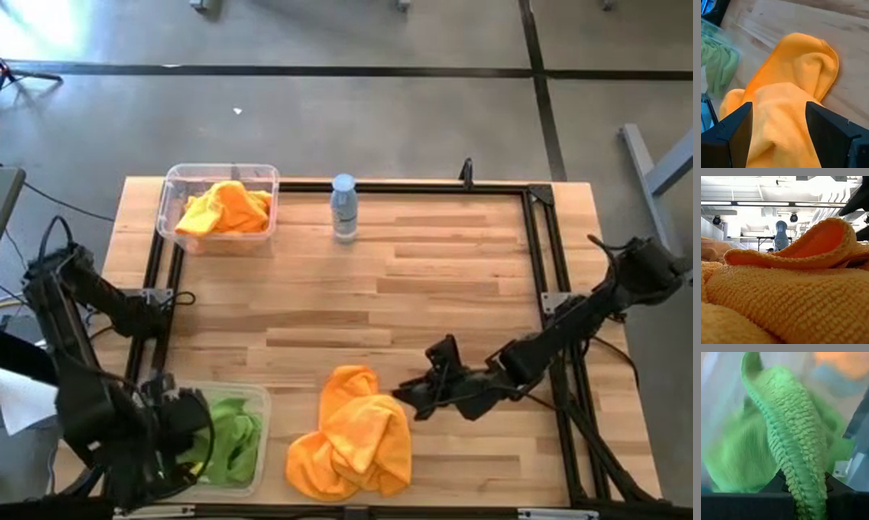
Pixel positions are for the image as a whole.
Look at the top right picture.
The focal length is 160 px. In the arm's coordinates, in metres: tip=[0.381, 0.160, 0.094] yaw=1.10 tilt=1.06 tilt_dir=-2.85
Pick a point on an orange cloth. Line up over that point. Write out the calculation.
Orange cloth: pixel (792, 81)
Spot straight below the gripper: (848, 117)
Error right in the picture ≈ -0.069 m
Error up in the picture ≈ 0.057 m
Picture right, in the arm's axes = (cos(yaw), sin(yaw)) = (cos(1.10), sin(1.10)) = (0.454, 0.891)
Picture up, in the arm's axes = (-sin(yaw), cos(yaw)) = (-0.891, 0.454)
Move = error right × picture right + error up × picture up = -0.069 × (0.454, 0.891) + 0.057 × (-0.891, 0.454) = (-0.082, -0.036) m
New position = tip + move = (0.381, 0.160) + (-0.082, -0.036) = (0.299, 0.124) m
Length of the move = √((-0.082)² + (-0.036)²) = 0.090 m
Lined up already (within 0.02 m)? 0.090 ≥ 0.02, so no
